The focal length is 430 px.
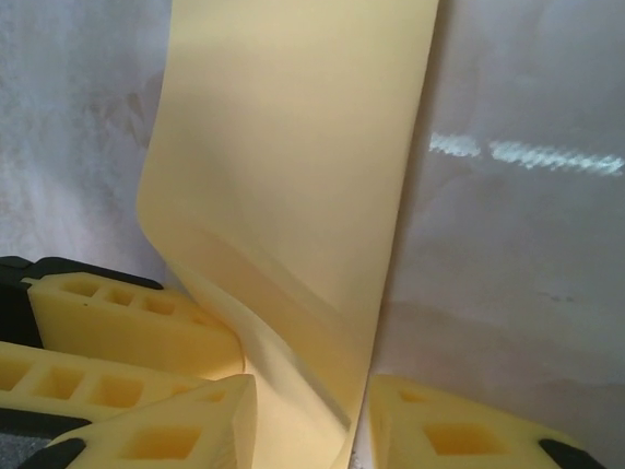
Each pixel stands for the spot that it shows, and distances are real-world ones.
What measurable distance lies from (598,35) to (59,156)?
23.5cm

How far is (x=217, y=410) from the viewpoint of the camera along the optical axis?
0.074 m

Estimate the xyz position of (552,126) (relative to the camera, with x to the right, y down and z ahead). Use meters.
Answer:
(0.040, -0.018, 0.071)

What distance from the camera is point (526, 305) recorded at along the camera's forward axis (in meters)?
0.078

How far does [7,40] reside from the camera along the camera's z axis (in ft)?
0.822

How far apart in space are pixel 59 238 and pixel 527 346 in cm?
24.4

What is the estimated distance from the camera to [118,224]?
0.187m

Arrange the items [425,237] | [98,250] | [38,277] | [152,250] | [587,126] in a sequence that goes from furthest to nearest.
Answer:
1. [98,250]
2. [152,250]
3. [38,277]
4. [425,237]
5. [587,126]

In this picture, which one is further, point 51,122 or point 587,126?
point 51,122

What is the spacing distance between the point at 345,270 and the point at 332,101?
1.59 inches

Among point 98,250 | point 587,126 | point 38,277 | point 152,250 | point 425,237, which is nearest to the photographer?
point 587,126

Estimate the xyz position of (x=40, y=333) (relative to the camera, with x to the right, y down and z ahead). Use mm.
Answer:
(-73, 27, 115)

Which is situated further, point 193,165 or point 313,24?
point 193,165

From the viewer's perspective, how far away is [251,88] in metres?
0.117

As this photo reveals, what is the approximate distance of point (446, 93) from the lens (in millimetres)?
82

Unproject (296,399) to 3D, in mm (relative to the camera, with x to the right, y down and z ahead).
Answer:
(-4, 46, 119)

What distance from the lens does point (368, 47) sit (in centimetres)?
9.1

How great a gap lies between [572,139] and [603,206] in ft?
0.039

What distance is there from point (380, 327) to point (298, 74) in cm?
6.4

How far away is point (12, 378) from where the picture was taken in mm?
93

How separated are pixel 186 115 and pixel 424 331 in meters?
0.100

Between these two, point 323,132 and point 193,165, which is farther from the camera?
point 193,165

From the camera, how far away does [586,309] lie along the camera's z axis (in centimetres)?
7.1
